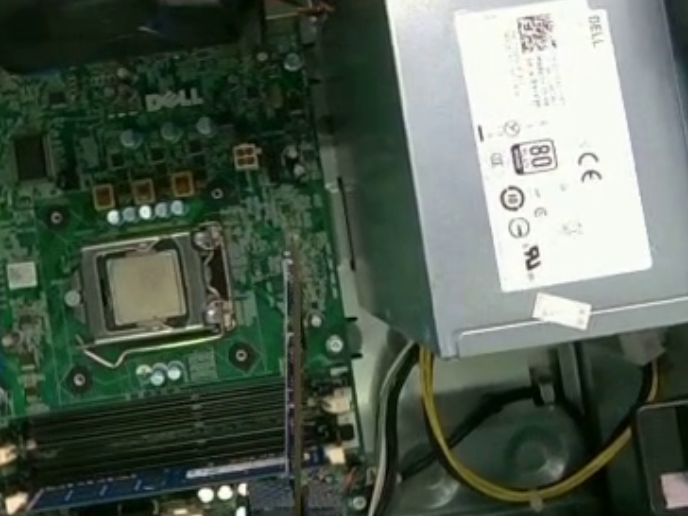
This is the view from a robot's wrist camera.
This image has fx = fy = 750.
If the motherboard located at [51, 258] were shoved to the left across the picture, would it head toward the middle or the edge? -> The edge.
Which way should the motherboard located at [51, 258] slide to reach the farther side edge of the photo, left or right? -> Right.
